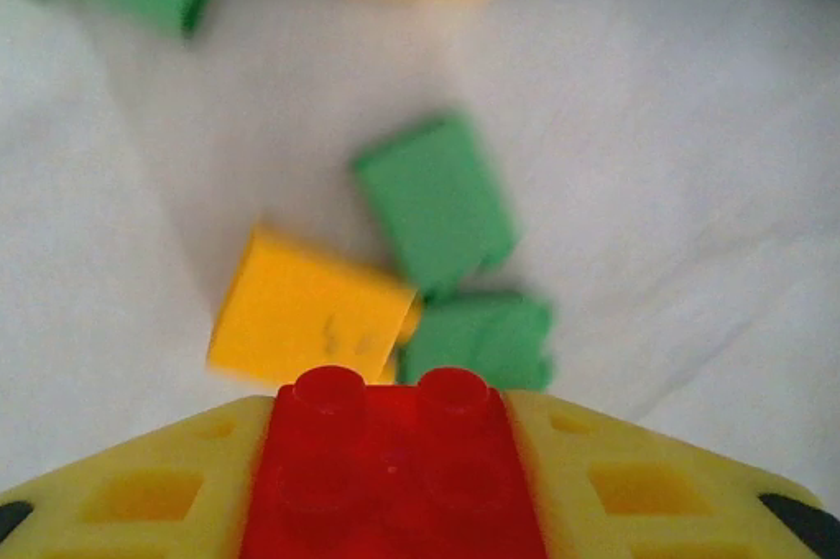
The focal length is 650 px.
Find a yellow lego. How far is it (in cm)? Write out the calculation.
Pixel: (301, 311)
Endpoints: (229, 294), (388, 355)
Size in pixels = √((388 - 229)² + (355 - 294)²) = 170 px
Real size ≈ 3.9 cm
Distance = focal length × real size / size in pixels = 650 × 3.9 / 170 = 14.9 cm
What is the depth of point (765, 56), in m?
0.19
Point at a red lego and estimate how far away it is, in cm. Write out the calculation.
Pixel: (385, 480)
Endpoints: (257, 472), (523, 472)
Size in pixels = 523 - 257 = 266 px
Real size ≈ 3.0 cm
Distance = focal length × real size / size in pixels = 650 × 3.0 / 266 = 7.3 cm
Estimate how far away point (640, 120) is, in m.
0.19
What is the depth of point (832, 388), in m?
0.21
